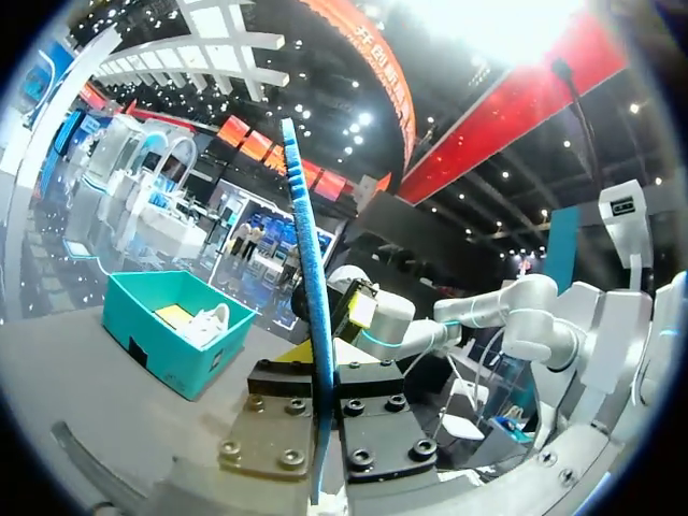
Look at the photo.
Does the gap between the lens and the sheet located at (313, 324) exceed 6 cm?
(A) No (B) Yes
(B)
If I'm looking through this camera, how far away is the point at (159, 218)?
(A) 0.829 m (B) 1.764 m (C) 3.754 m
(C)
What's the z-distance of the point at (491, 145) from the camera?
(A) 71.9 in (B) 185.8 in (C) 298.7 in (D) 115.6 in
(D)
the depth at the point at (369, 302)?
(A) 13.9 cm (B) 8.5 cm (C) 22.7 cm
(C)
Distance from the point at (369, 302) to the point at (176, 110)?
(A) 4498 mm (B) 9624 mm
(B)
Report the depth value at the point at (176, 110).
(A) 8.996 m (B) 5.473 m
(B)
